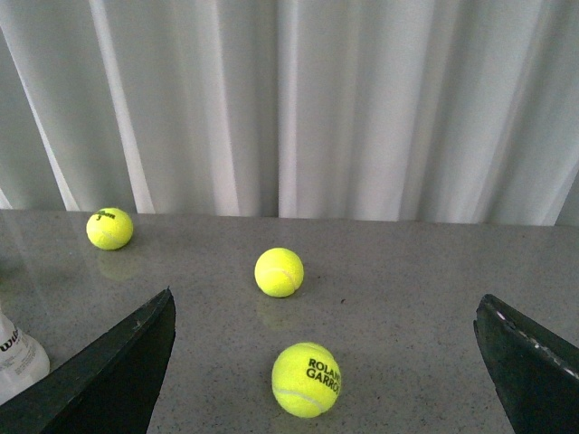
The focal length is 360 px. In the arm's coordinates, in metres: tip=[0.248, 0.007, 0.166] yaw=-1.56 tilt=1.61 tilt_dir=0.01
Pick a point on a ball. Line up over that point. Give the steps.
Ball: pixel (307, 378)
Where the gripper would land: below the picture
Gap right in the picture ~ 0.001 m
Gap up in the picture ~ 0.143 m
Picture right, in the arm's axes = (cos(yaw), sin(yaw)) = (cos(-1.56), sin(-1.56)) = (0.011, -1.000)
Picture up, in the arm's axes = (-sin(yaw), cos(yaw)) = (1.000, 0.011)
Move = gap right * picture right + gap up * picture up = 0.001 * (0.011, -1.000) + 0.143 * (1.000, 0.011) = (0.143, 0.001) m
Goal = tip + move = (0.248, 0.007) + (0.143, 0.001) = (0.391, 0.008) m
Distance to move = sqrt(0.143**2 + 0.001**2) = 0.143 m
Lined up to begin with (within 0.02 m)? 0.143 >= 0.02, so no
